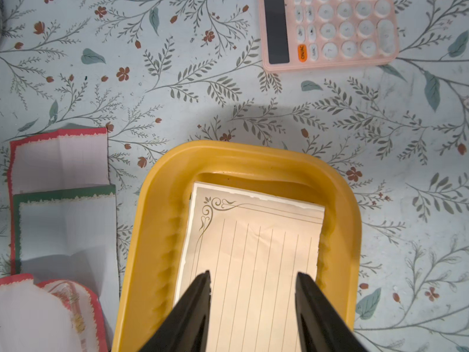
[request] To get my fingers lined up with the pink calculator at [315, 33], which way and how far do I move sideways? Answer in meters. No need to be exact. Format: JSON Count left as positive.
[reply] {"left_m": -0.06}
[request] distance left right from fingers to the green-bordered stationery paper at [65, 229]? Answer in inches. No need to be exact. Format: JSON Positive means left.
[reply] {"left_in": 8}
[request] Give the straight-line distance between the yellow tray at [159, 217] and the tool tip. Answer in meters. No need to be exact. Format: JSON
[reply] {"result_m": 0.11}
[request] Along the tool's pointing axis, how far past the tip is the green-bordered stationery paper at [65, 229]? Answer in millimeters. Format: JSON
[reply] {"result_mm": 105}
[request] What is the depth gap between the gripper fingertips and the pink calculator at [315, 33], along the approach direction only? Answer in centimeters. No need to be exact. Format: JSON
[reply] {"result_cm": 18}
